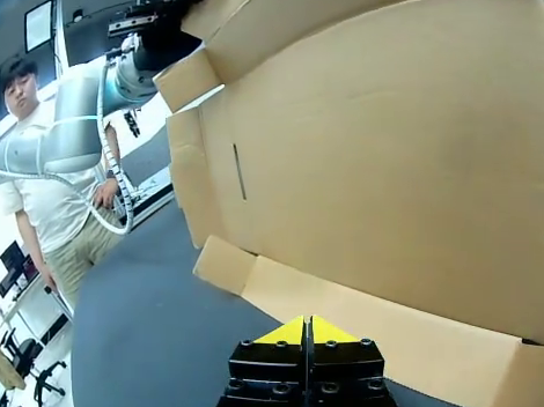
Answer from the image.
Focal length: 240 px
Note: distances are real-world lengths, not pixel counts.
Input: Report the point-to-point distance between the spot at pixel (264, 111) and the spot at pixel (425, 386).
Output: About 17.5 centimeters, straight-line.
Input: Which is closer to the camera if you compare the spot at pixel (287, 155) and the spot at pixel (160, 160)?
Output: It looks like the spot at pixel (287, 155) is nearer.
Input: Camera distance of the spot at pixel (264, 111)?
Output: Around 14.7 centimeters.
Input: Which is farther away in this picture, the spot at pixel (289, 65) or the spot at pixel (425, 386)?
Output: The spot at pixel (289, 65) lies farther out.
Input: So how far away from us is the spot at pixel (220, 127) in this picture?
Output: Somewhere near 19.1 centimeters.
